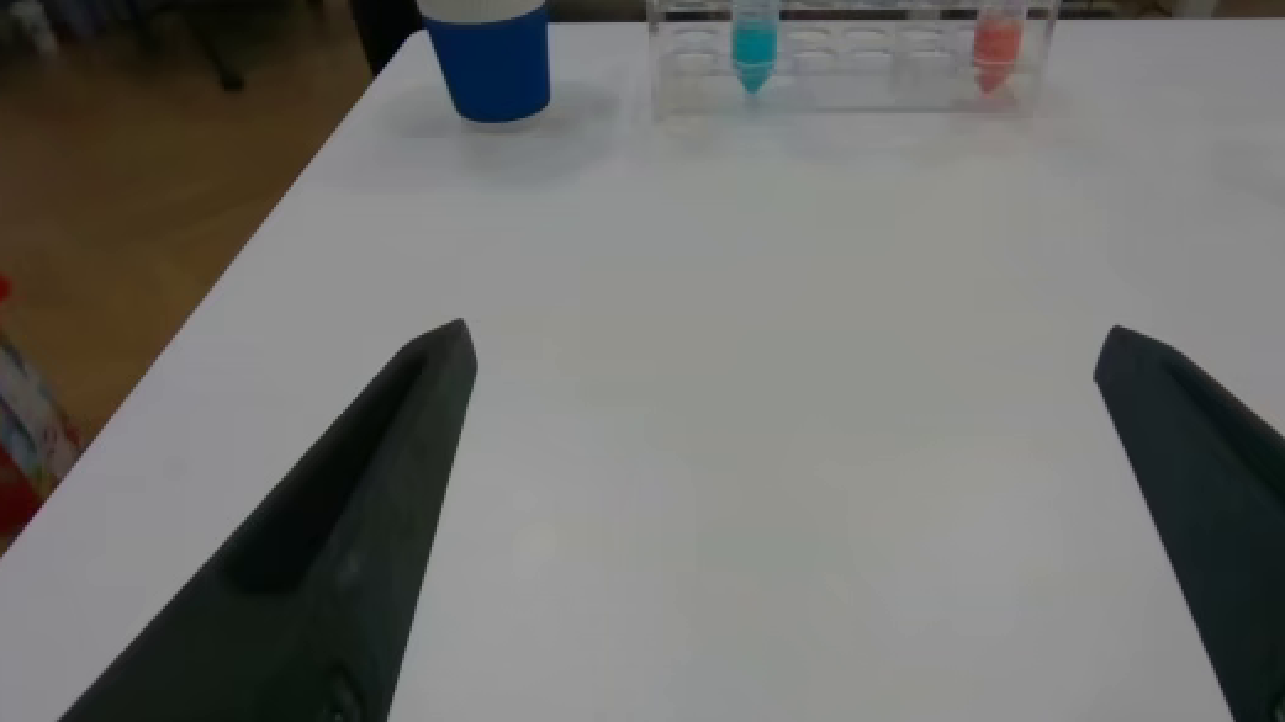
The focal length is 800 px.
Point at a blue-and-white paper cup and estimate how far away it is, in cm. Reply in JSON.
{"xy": [472, 38], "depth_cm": 43.6}
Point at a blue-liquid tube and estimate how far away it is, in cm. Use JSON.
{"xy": [751, 40], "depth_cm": 47.2}
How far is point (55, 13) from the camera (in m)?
2.53
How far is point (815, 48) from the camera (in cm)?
53.0
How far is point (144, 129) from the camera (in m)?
2.10
